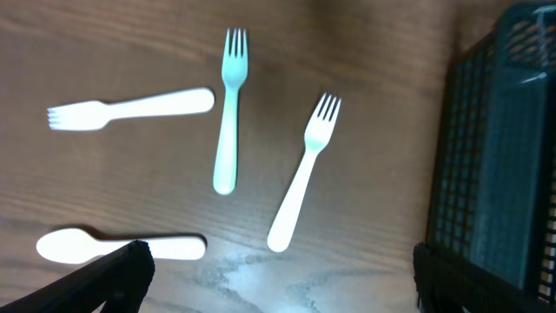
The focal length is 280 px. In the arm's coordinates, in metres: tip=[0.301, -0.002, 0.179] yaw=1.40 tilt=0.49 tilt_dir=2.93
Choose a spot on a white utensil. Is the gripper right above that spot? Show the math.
White utensil: at (85, 116)
Going straight down, the gripper lands at: (275, 196)
Gap right in the image ≈ -0.191 m
Gap up in the image ≈ 0.079 m
Image right, in the arm's axes = (cos(yaw), sin(yaw)) = (cos(1.40), sin(1.40)) = (0.170, 0.985)
Image up, in the arm's axes = (-sin(yaw), cos(yaw)) = (-0.985, 0.170)
Move = gap right × image right + gap up × image up = -0.191 × (0.170, 0.985) + 0.079 × (-0.985, 0.170) = (-0.110, -0.175) m
Goal = tip + move = (0.301, -0.002) + (-0.110, -0.175) = (0.191, -0.177) m
Distance to move = √((-0.110)² + (-0.175)²) = 0.207 m
Lined up (within 0.02 m)? 0.207 ≥ 0.02, so no
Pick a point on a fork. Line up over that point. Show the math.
Fork: at (321, 124)
Going straight down, the gripper lands at: (275, 196)
Gap right in the image ≈ 0.046 m
Gap up in the image ≈ 0.072 m
Image right, in the arm's axes = (cos(yaw), sin(yaw)) = (cos(1.40), sin(1.40)) = (0.170, 0.985)
Image up, in the arm's axes = (-sin(yaw), cos(yaw)) = (-0.985, 0.170)
Move = gap right × image right + gap up × image up = 0.046 × (0.170, 0.985) + 0.072 × (-0.985, 0.170) = (-0.063, 0.058) m
Goal = tip + move = (0.301, -0.002) + (-0.063, 0.058) = (0.238, 0.056) m
Distance to move = √((-0.063)² + 0.058²) = 0.086 m
Lined up already (within 0.02 m)? 0.086 ≥ 0.02, so no
